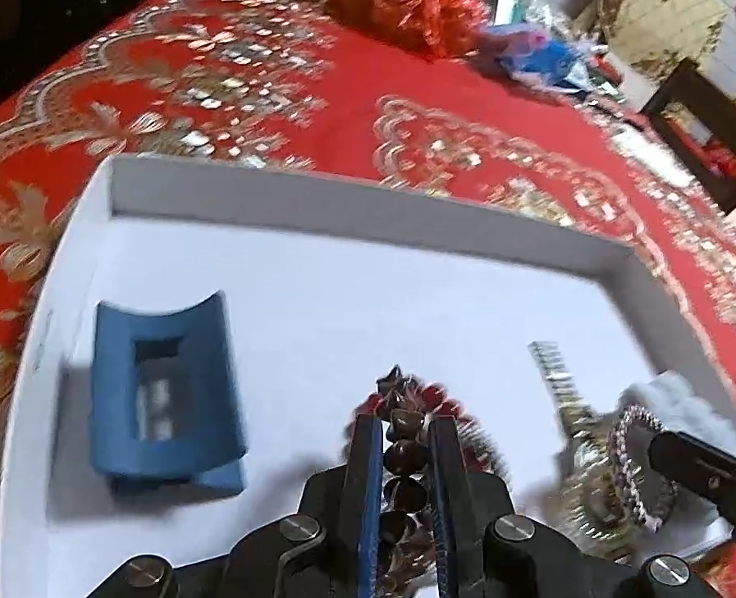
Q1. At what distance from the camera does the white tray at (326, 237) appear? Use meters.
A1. Measured from the camera, the white tray at (326, 237) is 0.27 meters away.

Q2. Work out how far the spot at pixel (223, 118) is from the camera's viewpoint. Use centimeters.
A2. Measured from the camera, the spot at pixel (223, 118) is 34 centimeters away.

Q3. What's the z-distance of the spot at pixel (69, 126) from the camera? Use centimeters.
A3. Relative to the camera, the spot at pixel (69, 126) sits at a depth of 28 centimeters.

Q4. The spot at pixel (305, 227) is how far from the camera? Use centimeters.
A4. The distance between the lens and the spot at pixel (305, 227) is 27 centimeters.

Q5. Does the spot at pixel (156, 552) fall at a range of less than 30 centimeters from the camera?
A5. yes

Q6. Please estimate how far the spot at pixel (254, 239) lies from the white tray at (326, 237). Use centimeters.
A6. The spot at pixel (254, 239) and the white tray at (326, 237) are 4 centimeters apart.

